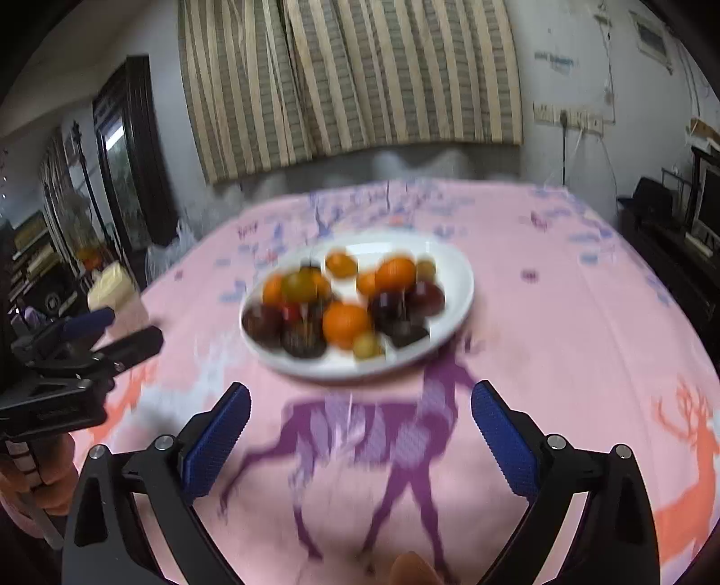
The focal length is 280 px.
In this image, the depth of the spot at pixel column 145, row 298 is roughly 43.8 cm.
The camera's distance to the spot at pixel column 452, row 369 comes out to 22.2 cm.
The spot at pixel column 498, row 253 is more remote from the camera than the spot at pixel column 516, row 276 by 4.8 cm.
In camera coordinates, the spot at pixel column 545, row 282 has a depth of 28.0 cm.
